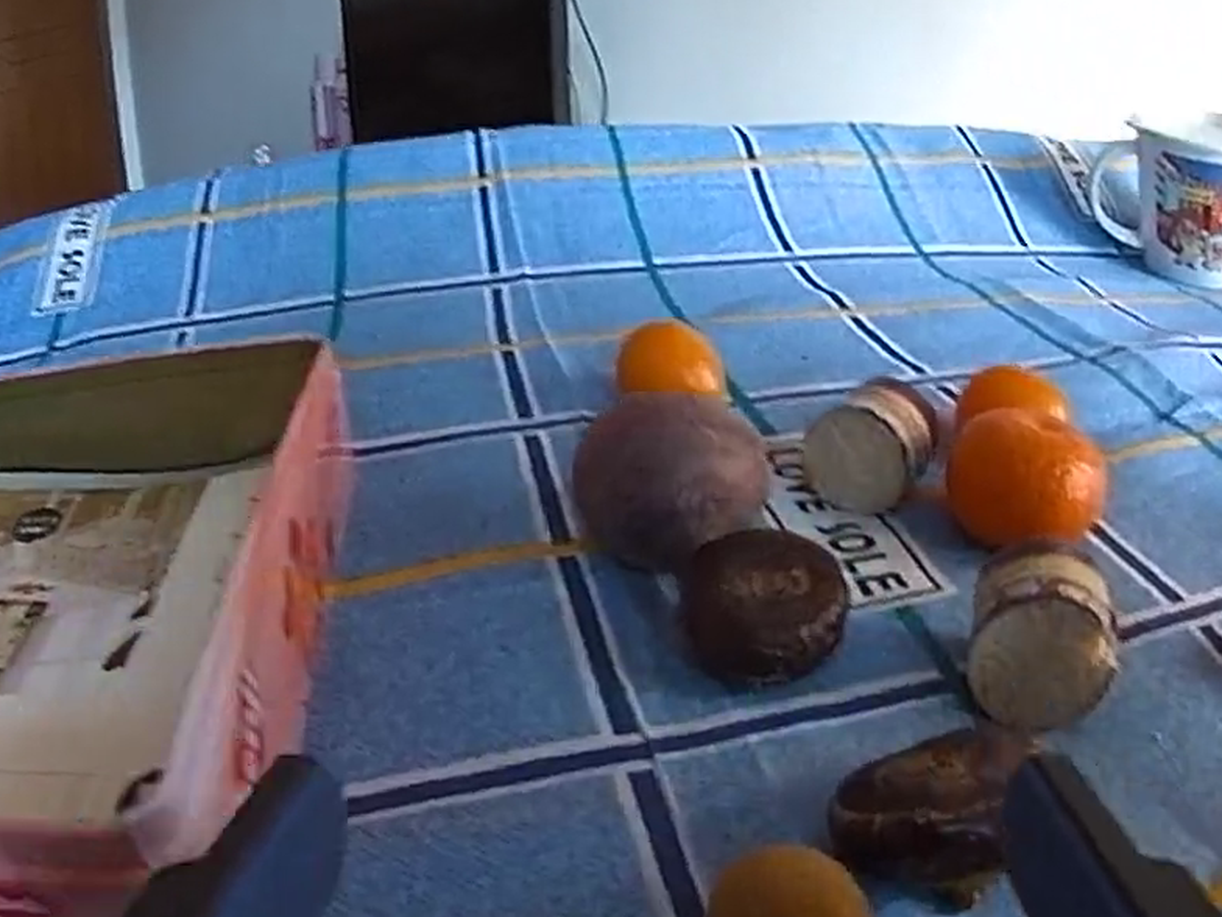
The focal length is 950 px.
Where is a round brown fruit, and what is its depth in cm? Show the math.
Position in the image: (675, 474)
Edge pixels: (584, 521), (746, 424)
Size in the image = √((746 - 584)² + (521 - 424)²) = 189 px
Actual size ≈ 4.7 cm
Depth = focal length × actual size / size in the image = 950 × 4.7 / 189 = 23.6 cm
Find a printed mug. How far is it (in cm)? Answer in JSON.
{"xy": [1177, 192], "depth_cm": 48.0}
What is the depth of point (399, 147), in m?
0.502
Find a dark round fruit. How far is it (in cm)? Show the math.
Position in the image: (761, 594)
Edge pixels: (680, 605), (847, 605)
Size in the image = 847 - 680 = 167 px
Actual size ≈ 3.7 cm
Depth = focal length × actual size / size in the image = 950 × 3.7 / 167 = 21.0 cm
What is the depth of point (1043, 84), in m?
1.205
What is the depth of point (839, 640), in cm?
20.9
